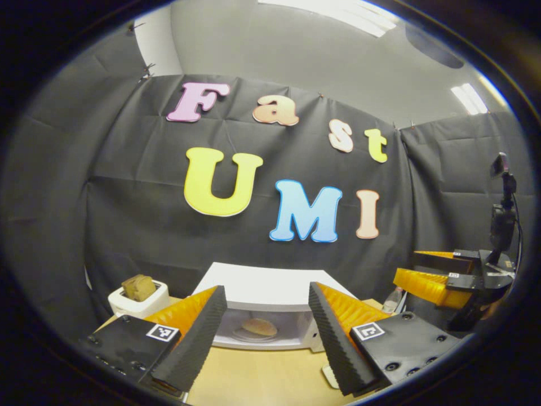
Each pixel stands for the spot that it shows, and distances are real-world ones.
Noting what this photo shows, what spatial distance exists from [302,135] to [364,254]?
84.5 centimetres

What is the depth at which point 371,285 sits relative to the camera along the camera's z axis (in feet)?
2.839

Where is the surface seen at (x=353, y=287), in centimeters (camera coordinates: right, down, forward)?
(47.9, 55.1, 85.3)

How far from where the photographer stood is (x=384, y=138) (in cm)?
107.2

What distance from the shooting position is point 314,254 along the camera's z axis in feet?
2.858

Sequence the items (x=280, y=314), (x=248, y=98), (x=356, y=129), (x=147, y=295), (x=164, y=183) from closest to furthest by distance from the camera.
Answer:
1. (x=147, y=295)
2. (x=280, y=314)
3. (x=164, y=183)
4. (x=248, y=98)
5. (x=356, y=129)

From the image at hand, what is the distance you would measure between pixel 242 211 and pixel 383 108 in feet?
5.596

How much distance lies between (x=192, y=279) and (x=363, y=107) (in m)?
1.866

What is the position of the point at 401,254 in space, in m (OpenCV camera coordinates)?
(0.873, 0.381, 0.918)

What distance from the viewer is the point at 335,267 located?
87.7cm

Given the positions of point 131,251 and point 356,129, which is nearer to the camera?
point 131,251

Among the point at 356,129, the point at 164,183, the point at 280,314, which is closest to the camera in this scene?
the point at 280,314

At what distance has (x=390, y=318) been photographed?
0.062 meters

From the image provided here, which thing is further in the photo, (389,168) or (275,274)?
(389,168)

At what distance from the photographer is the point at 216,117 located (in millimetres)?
819

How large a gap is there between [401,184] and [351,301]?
1.259 m

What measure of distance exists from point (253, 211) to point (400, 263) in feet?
3.415

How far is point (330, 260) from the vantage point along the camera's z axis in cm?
88.1

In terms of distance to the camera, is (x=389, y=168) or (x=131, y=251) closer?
(x=131, y=251)

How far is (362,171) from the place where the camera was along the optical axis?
3.207 ft

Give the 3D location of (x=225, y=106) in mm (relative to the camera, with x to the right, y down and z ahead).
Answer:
(-242, -598, 834)

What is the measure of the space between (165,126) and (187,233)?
24.26 inches

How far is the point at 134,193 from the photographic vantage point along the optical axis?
0.635 metres
